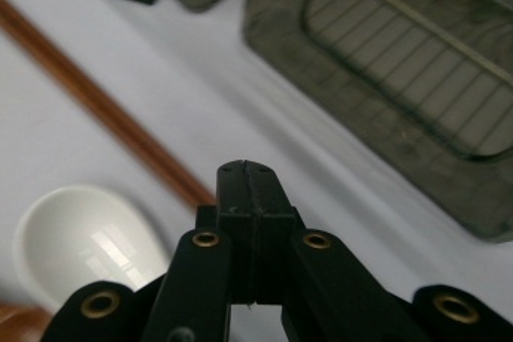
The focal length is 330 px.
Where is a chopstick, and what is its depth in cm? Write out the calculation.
Pixel: (90, 96)
Edge pixels: (78, 101), (94, 83)
Apparent span = √((94 − 78)² + (101 − 83)²) = 24 px
Actual span ≈ 1.2 cm
Depth = focal length × actual span / apparent span = 330 × 1.2 / 24 = 16.5 cm
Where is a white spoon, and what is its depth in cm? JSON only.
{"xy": [88, 241], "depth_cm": 11.9}
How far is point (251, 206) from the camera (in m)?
0.076
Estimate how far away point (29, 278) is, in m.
0.109
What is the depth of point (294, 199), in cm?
13.8
